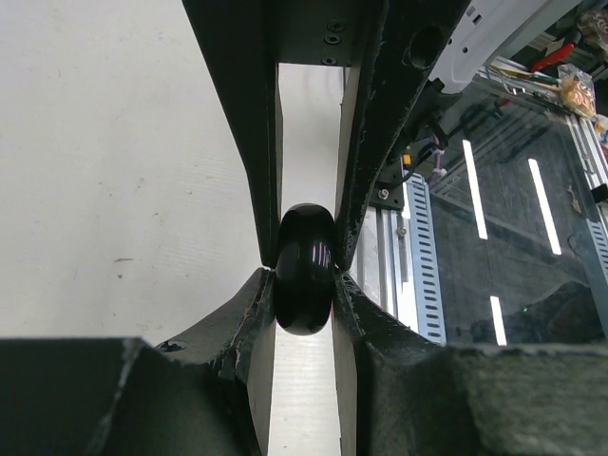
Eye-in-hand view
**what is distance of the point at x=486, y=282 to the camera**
50.5 cm

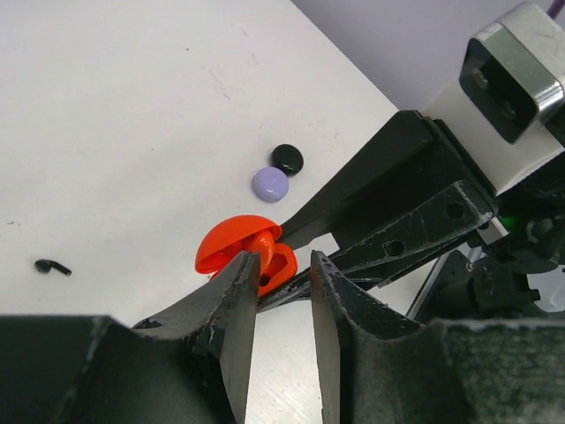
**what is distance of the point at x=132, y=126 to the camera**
44.2 cm

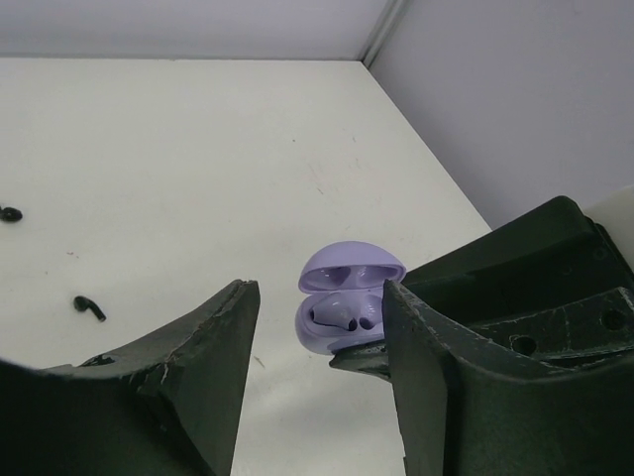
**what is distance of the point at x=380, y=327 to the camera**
16.4 cm

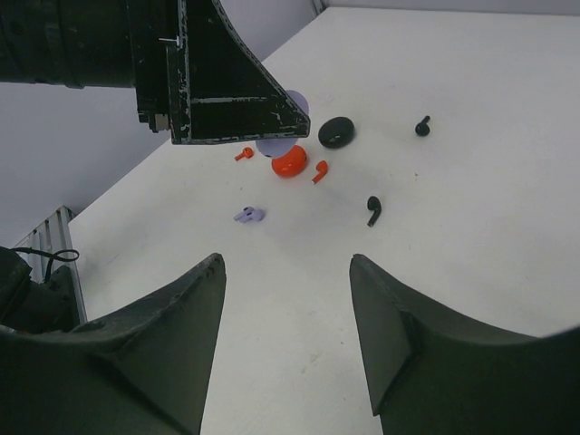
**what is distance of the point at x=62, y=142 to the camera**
67.3 cm

